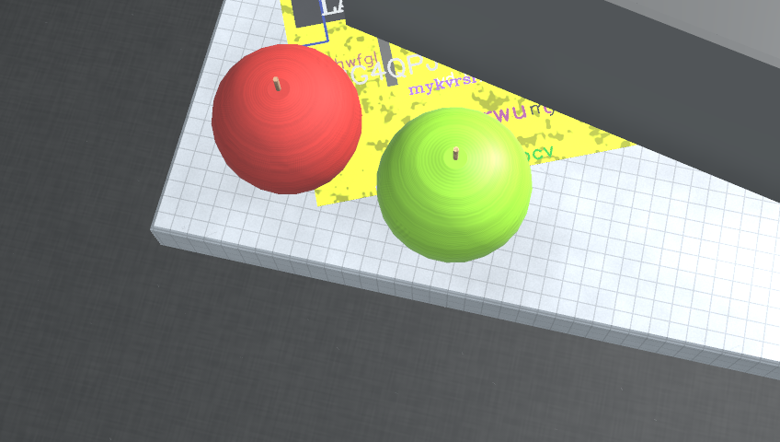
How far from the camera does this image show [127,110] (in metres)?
1.50

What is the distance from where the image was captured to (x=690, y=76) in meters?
0.49

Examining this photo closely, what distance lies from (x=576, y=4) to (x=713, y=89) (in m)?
0.07

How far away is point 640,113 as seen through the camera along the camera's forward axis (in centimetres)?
54.4

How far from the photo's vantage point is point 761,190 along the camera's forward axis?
55.8 centimetres

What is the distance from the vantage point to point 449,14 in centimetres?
54.1

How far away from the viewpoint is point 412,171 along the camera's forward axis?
504mm

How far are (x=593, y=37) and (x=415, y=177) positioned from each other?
104mm

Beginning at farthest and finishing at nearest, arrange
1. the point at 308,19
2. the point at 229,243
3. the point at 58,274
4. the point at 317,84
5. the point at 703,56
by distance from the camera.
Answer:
1. the point at 58,274
2. the point at 308,19
3. the point at 229,243
4. the point at 317,84
5. the point at 703,56

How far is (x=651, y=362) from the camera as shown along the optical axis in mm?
1360

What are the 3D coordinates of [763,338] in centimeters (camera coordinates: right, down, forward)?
(18.5, 5.8, 54.0)

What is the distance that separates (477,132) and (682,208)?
12.8 centimetres

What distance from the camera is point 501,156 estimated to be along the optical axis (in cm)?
50.6

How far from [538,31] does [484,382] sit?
2.925 feet

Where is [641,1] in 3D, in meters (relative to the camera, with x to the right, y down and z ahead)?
(0.138, -0.121, 0.600)

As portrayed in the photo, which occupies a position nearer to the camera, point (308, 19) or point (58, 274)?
point (308, 19)

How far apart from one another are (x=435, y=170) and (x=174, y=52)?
1095 millimetres

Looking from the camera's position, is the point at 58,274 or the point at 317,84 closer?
the point at 317,84

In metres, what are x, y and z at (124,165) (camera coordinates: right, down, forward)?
(-0.358, -0.075, 1.471)

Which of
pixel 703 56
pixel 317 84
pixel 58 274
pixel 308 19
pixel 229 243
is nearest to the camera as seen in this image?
pixel 703 56

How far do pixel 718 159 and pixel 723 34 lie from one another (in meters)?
0.08

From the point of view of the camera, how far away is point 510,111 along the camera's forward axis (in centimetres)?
58.4

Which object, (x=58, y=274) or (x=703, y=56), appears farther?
(x=58, y=274)
